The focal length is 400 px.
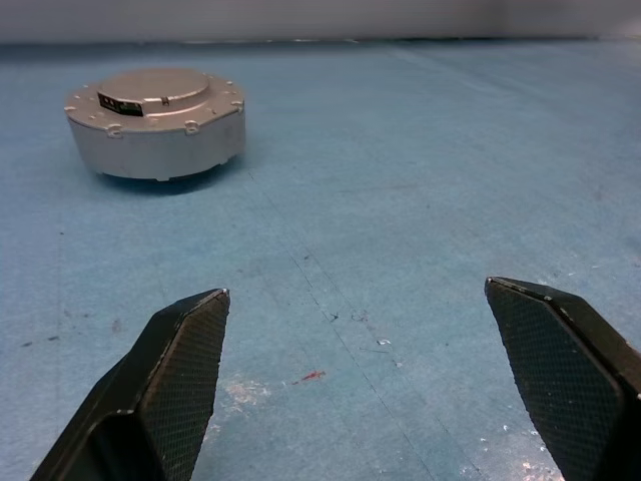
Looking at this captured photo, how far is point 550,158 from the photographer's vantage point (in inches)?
12.41

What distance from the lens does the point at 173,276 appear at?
18.3 cm

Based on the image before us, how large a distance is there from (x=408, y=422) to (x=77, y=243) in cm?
17.4

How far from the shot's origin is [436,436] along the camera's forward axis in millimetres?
135

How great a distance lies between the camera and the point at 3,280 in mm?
172

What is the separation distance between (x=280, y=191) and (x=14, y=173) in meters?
0.16

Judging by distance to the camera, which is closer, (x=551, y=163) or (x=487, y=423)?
(x=487, y=423)

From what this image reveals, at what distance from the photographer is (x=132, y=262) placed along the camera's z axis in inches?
7.37

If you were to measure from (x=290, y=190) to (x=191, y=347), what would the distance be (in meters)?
0.17

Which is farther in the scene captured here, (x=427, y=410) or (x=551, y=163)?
(x=551, y=163)

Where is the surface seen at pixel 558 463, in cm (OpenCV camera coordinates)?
(4.6, 4.2, 7.5)

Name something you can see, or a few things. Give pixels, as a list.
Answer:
- lid [156, 89]

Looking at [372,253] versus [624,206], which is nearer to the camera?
[372,253]

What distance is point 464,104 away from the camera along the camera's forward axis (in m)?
0.40

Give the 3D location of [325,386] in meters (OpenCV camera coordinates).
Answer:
(0.001, 0.052, 0.145)

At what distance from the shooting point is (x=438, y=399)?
0.478 feet

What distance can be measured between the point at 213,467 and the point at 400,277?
0.382ft

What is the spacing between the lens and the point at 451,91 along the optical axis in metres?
0.43
